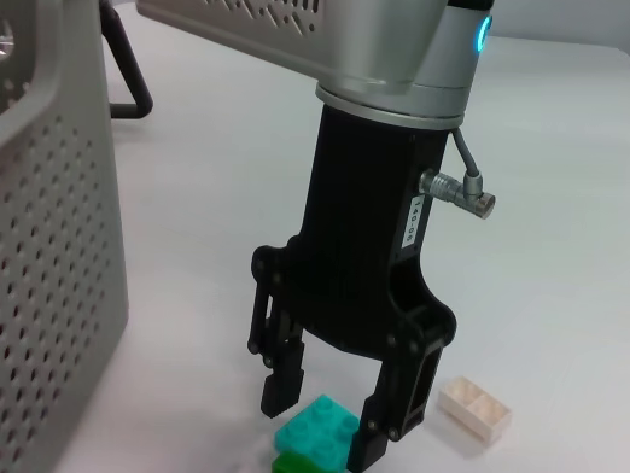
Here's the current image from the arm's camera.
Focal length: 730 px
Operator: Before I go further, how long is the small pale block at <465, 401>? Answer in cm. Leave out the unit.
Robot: 3.2
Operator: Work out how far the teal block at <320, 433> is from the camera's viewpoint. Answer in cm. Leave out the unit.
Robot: 31.8
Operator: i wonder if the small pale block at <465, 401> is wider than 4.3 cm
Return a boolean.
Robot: False
